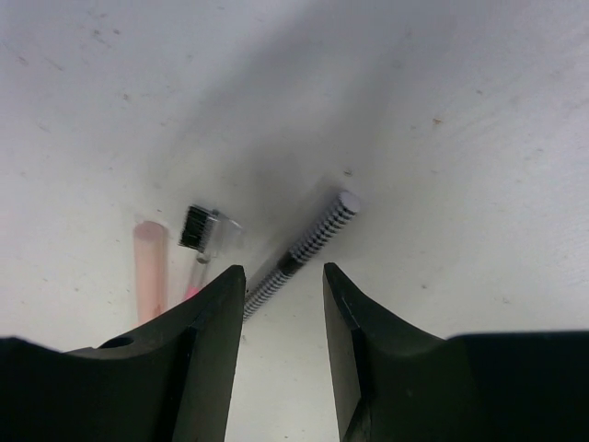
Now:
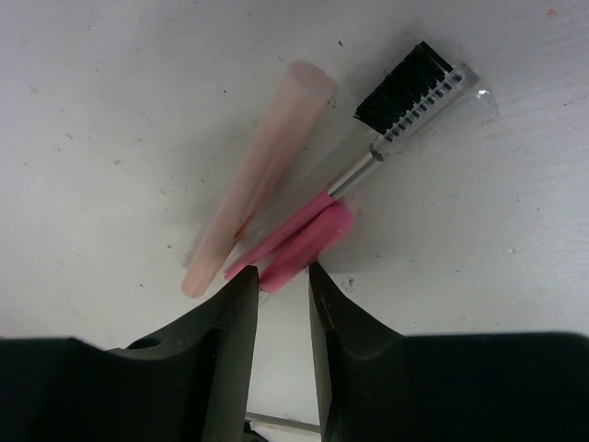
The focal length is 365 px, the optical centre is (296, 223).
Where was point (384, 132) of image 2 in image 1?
[198, 249]
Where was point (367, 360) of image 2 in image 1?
on the gripper
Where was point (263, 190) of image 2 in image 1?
[159, 291]
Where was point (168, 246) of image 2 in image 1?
hidden
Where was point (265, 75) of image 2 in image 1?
[132, 231]
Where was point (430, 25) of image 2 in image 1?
[189, 198]
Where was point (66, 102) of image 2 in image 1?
[37, 262]
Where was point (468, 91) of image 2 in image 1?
[225, 222]
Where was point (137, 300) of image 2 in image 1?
hidden
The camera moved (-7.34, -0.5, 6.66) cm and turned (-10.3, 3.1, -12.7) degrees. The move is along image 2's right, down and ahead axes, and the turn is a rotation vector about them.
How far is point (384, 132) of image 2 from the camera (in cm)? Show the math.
In image 1: (198, 249)
Lens distortion: small
With the camera's turn undone = (198, 249) rotated by (10.3, -3.1, 12.7) degrees = (180, 159)
Shift in x = 180 - 384 = -204 px
Pixels from centre = 180 - 296 = -116 px
Depth = (focal length * move right - pixels from centre * move ahead) / shift = (365 * (-7.34) - (-116) * 6.66) / (-204) = (-2679.1 - (-772.56)) / (-204) = -1906.54 / (-204) = 9.3 cm
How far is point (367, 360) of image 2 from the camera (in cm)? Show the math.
In image 1: it moves with the camera, so can't triangulate
Depth by eye: about 4.3 cm
